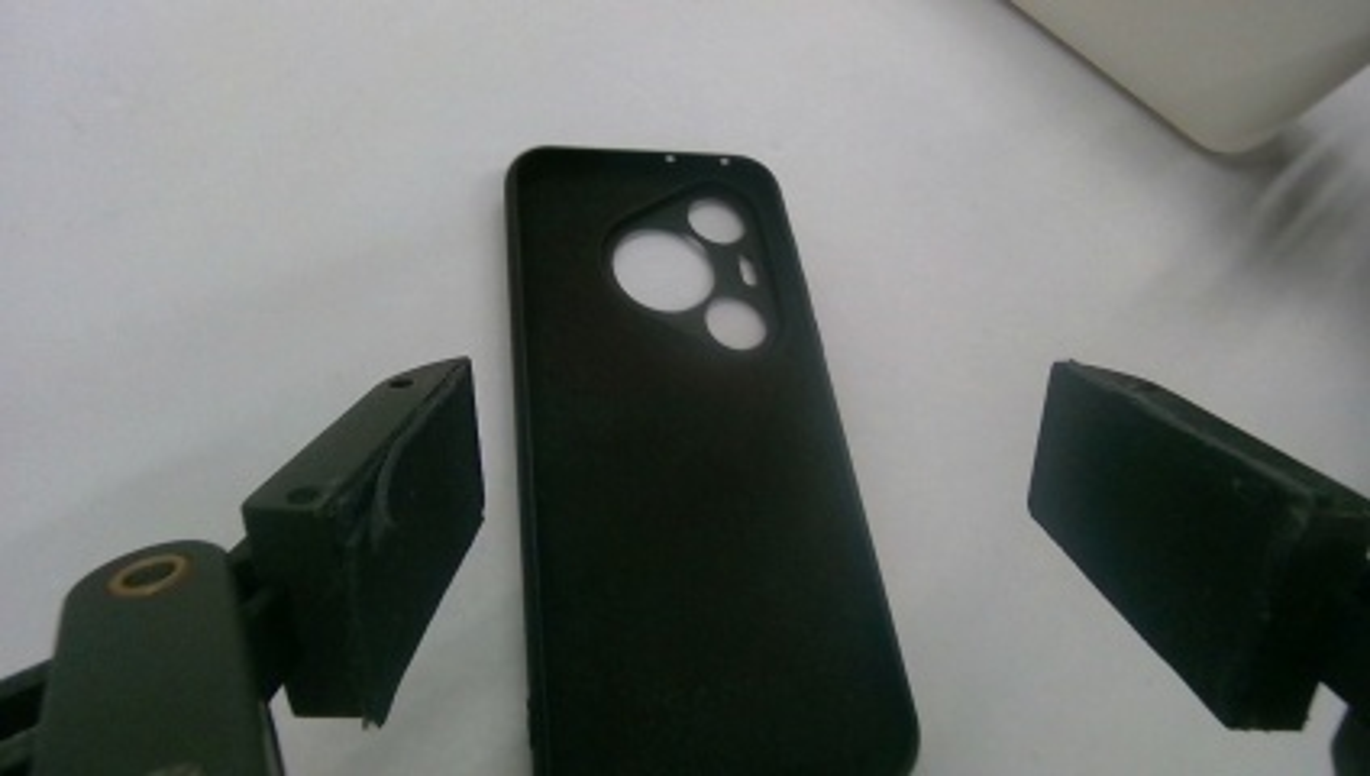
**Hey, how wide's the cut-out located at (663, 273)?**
2.7 centimeters

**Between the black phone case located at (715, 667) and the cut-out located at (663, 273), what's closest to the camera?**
the black phone case

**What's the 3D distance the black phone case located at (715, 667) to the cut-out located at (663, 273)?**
10.5 centimeters

